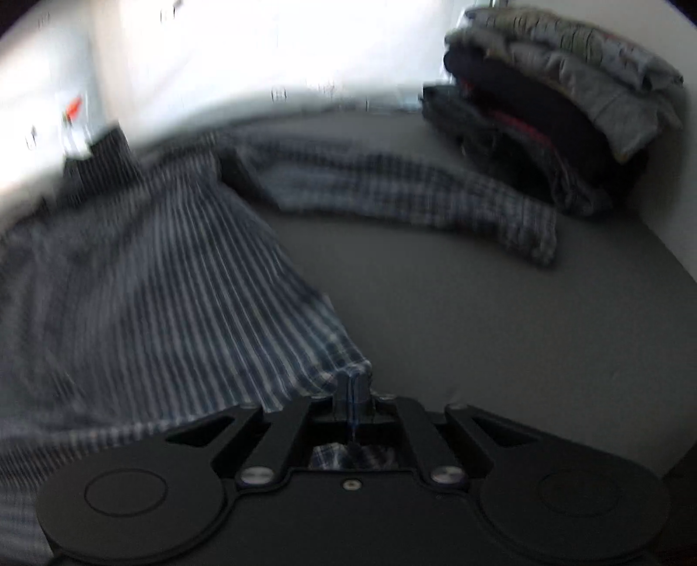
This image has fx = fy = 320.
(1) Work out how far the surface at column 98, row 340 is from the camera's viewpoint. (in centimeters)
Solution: about 21.8 cm
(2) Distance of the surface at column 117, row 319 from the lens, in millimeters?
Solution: about 233 mm
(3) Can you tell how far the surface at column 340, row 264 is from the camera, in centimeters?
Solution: about 28.0 cm
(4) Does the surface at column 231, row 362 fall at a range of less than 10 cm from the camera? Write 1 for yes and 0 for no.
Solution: 0
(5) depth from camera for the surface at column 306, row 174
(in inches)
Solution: about 14.8 in
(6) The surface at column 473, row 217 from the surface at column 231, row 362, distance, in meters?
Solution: about 0.253 m
